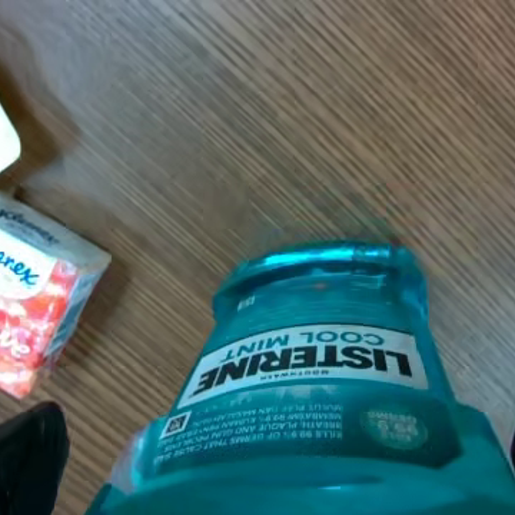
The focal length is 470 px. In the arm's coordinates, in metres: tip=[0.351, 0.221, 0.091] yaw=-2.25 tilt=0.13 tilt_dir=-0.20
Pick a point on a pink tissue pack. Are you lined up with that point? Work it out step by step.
Pink tissue pack: at (0, 292)
Spot straight below the gripper: (306, 263)
Error right in the image ~ -0.117 m
Error up in the image ~ -0.007 m
Image right, in the arm's axes = (cos(yaw), sin(yaw)) = (cos(-2.25), sin(-2.25)) = (-0.628, -0.778)
Image up, in the arm's axes = (-sin(yaw), cos(yaw)) = (0.778, -0.628)
Move = error right * image right + error up * image up = -0.117 * (-0.628, -0.778) + (-0.007) * (0.778, -0.628) = (0.068, 0.095) m
Target = tip + move = (0.351, 0.221) + (0.068, 0.095) = (0.419, 0.316) m
Length of the move = sqrt(0.068**2 + 0.095**2) = 0.117 m
Lined up (within 0.02 m)? 0.117 >= 0.02, so no
